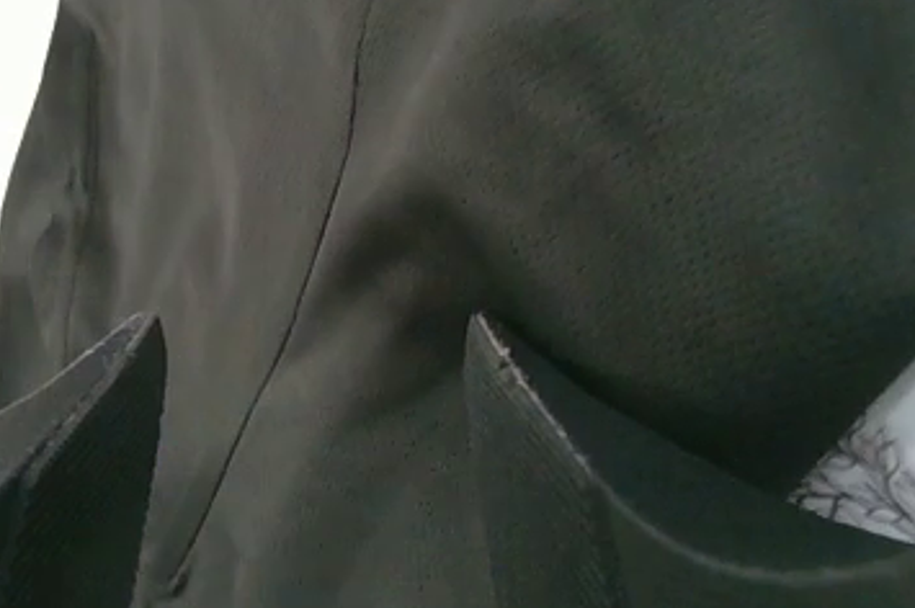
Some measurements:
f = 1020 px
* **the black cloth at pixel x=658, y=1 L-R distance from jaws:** right: 40 mm
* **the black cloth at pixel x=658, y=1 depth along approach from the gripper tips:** 12 mm
